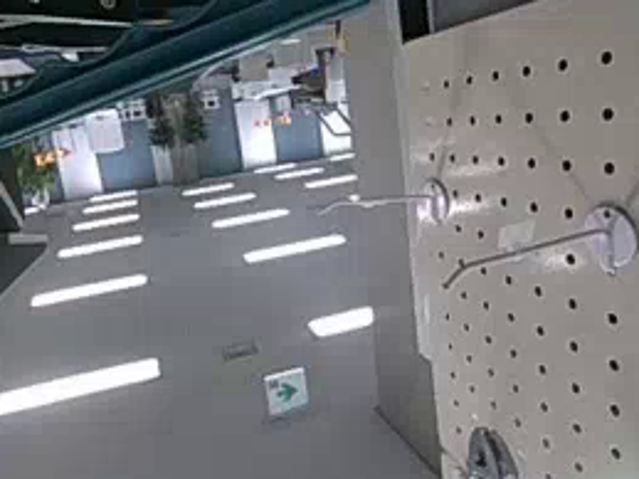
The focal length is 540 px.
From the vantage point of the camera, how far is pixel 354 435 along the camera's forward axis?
276.1 centimetres

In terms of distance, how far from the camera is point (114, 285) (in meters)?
4.435

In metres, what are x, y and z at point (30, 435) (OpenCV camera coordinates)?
(-1.614, 1.101, 2.863)

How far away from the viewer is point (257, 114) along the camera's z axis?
6.747 metres

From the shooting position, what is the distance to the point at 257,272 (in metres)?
4.466

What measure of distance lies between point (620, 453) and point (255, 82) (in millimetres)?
6745

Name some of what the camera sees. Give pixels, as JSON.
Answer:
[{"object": "handle", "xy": [166, 62]}]

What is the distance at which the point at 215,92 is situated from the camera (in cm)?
663.8

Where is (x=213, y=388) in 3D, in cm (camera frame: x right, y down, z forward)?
(-63.8, 88.9, 316.7)

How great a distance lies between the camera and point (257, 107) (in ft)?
22.090

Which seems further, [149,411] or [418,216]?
[149,411]

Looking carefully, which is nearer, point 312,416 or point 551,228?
point 551,228

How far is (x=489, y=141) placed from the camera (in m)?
0.388

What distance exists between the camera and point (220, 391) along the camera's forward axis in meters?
3.132

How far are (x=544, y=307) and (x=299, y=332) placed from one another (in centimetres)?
335.2

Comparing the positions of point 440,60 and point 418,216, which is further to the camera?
point 418,216

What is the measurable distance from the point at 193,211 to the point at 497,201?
5711 mm

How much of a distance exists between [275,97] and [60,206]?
307.2cm
